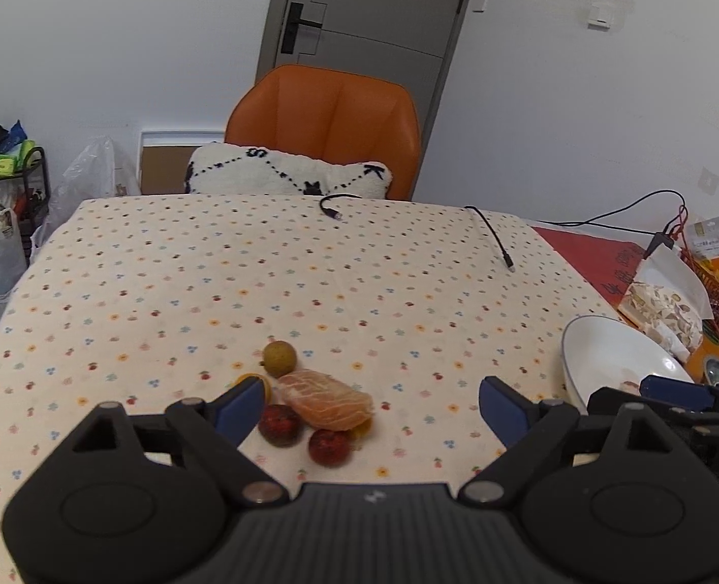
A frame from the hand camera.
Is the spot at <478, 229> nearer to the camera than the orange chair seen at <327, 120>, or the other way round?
Looking at the orange chair seen at <327, 120> and the spot at <478, 229>, the camera sits closer to the spot at <478, 229>.
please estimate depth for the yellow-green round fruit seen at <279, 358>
The yellow-green round fruit seen at <279, 358> sits 24.7 cm from the camera.
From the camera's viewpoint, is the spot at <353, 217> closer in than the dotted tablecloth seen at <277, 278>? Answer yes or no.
no
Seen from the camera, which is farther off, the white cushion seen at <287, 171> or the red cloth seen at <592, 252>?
As for the white cushion seen at <287, 171> and the red cloth seen at <592, 252>, the farther away is the white cushion.
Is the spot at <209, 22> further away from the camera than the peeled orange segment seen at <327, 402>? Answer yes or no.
yes
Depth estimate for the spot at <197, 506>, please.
Seen from the camera, the spot at <197, 506> lies at a depth of 5.3 cm.
